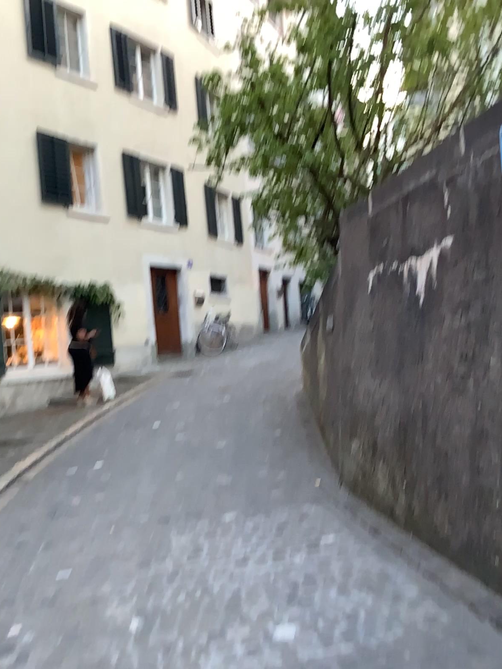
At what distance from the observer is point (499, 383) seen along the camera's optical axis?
3.16 meters

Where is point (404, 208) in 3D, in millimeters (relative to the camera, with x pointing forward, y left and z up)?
(4172, -942, 775)

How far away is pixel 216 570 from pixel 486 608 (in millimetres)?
1567

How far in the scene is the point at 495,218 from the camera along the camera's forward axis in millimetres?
3192

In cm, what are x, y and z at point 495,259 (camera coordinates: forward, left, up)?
(320, -116, 35)

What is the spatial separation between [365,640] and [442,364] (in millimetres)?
1472

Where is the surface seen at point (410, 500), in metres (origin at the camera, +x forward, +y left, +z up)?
(3.97, -0.94, -0.98)

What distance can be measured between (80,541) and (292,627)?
2143mm

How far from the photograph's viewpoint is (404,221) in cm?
418

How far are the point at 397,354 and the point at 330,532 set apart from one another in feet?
4.06

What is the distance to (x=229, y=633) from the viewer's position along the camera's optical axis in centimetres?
316

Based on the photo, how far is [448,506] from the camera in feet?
11.6

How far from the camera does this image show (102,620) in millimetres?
3447

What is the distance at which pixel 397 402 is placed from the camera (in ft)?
13.7

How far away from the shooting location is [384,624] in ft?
10.2

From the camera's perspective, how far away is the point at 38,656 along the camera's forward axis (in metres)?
3.14
